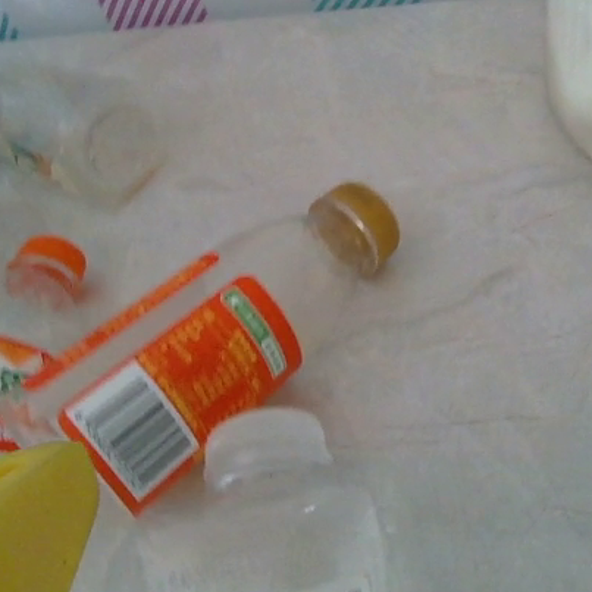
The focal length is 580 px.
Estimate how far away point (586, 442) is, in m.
0.206
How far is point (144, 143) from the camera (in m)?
0.331
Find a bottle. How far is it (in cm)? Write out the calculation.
Location: (207, 345)
Opposite edges: (167, 281), (268, 396)
Size in the image = sqrt((268 - 167)**2 + (396 - 281)**2) = 153 px
Actual size ~ 5.4 cm
Depth = focal length * actual size / size in the image = 580 * 5.4 / 153 = 20.5 cm
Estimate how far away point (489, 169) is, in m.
0.299
